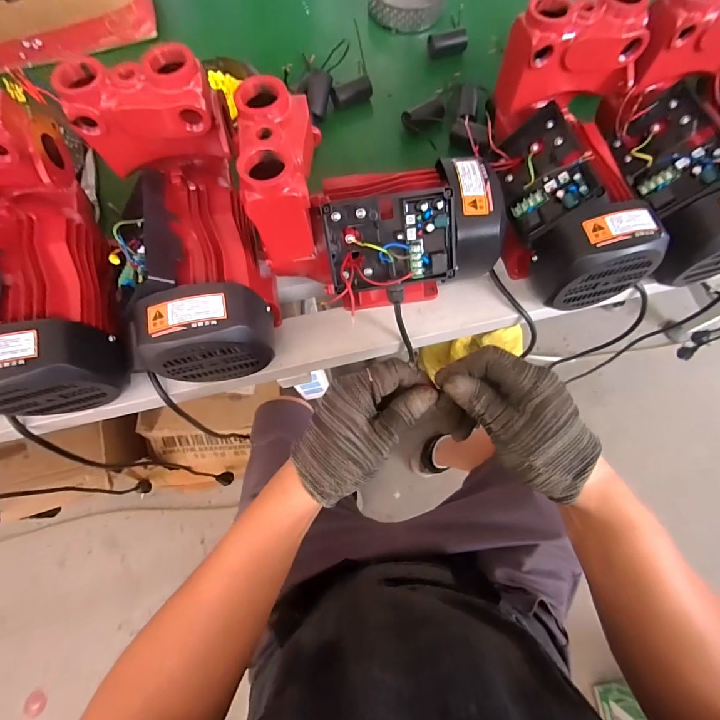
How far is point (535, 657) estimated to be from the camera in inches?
13.32

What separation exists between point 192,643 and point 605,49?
0.626 meters

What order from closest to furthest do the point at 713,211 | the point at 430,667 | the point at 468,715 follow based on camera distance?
the point at 468,715 < the point at 430,667 < the point at 713,211

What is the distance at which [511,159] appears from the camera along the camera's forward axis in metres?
0.414

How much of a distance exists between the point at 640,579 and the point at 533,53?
1.484ft

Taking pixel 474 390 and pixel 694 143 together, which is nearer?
pixel 474 390

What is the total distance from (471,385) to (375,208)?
0.633 ft

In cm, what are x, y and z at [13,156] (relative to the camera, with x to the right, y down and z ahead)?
(-29.0, -17.2, 32.5)

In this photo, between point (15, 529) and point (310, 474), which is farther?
point (15, 529)

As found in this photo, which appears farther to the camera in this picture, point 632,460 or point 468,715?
point 632,460

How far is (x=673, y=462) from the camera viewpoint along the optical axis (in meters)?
1.086

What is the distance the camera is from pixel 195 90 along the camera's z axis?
315 millimetres

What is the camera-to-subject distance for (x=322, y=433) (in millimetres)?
296

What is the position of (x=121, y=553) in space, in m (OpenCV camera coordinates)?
(-0.648, 0.524, 1.062)

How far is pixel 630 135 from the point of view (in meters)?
0.414

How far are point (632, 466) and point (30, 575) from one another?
1.826m

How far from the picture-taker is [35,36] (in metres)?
0.549

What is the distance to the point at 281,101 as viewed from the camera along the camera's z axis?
0.984 ft

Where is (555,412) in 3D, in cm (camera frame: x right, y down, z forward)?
(14.3, 3.8, 26.8)

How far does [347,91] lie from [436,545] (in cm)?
66.4

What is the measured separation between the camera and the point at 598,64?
36.1 cm

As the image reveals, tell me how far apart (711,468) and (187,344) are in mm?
1364

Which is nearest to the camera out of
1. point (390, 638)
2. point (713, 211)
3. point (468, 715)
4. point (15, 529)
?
point (468, 715)
